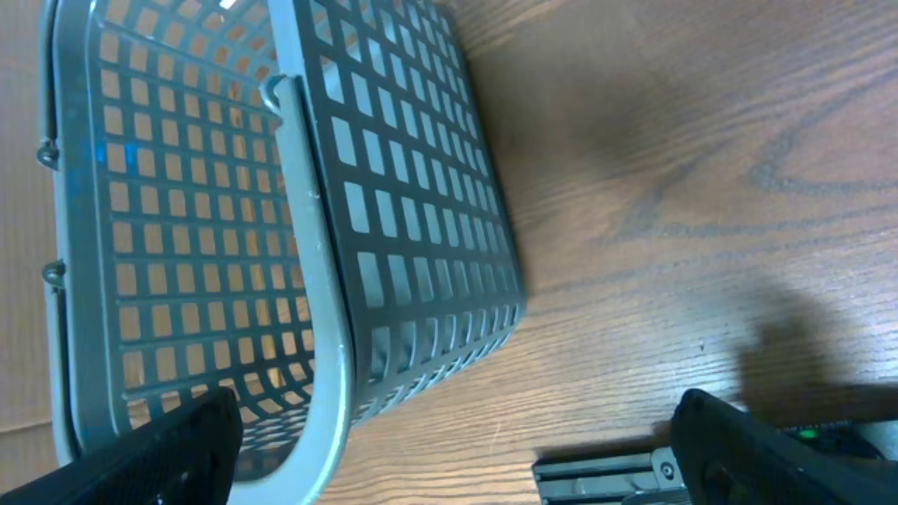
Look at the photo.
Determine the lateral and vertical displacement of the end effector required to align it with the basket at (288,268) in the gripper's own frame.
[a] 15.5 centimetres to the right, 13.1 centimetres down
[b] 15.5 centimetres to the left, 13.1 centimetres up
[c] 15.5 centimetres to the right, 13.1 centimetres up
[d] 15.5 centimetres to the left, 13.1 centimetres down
[d]
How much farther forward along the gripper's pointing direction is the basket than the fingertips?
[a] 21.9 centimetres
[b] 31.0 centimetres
[b]
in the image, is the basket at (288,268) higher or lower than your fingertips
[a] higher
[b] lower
[a]
